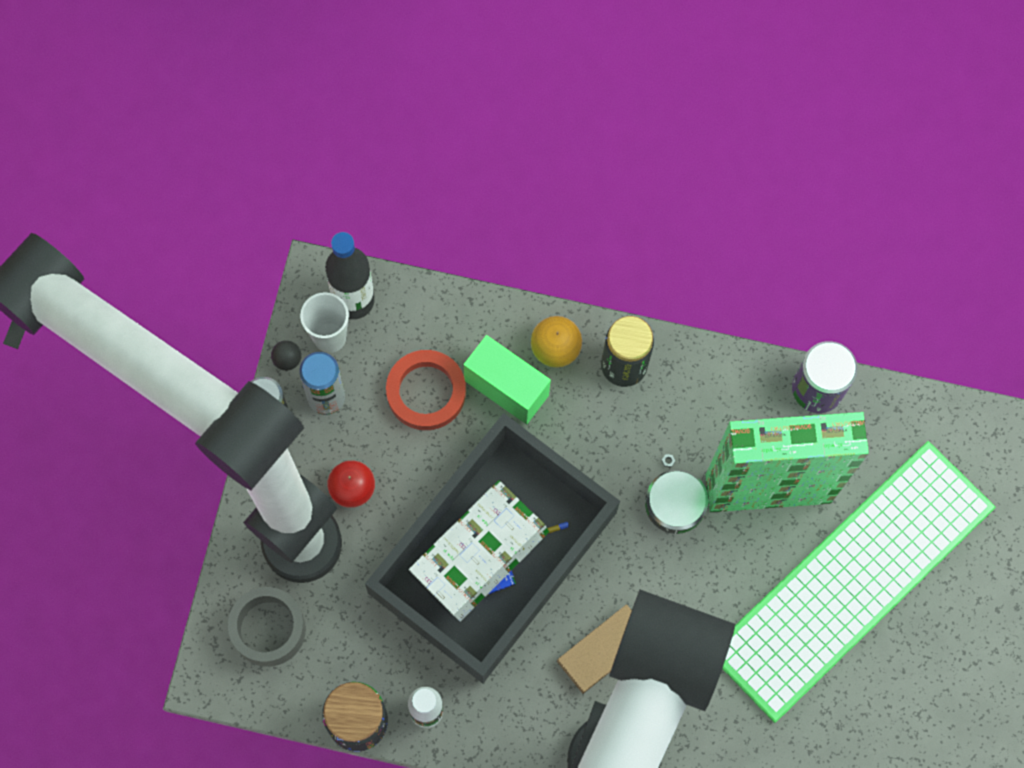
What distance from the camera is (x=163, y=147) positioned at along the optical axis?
368.5 centimetres

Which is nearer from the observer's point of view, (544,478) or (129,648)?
(544,478)

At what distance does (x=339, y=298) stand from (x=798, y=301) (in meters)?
1.19

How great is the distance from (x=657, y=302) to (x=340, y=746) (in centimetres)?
127.4

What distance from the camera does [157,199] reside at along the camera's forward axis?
3.65m

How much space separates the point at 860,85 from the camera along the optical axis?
3.74 meters

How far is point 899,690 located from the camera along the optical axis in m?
2.67

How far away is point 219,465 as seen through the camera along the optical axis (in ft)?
7.21

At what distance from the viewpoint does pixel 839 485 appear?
263.1cm

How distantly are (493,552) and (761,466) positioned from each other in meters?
0.38

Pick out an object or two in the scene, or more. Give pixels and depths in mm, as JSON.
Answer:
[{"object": "jar", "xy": [355, 716], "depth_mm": 2537}]

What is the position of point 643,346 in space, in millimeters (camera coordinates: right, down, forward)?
(178, -51, 2660)

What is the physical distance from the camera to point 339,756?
11.060ft

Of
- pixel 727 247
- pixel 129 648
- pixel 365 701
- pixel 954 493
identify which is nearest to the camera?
pixel 365 701

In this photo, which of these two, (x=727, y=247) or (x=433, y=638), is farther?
(x=727, y=247)

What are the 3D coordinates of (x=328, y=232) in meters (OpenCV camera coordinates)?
(-0.339, -0.280, 3.642)

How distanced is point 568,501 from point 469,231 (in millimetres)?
1030

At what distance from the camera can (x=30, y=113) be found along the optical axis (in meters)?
3.70
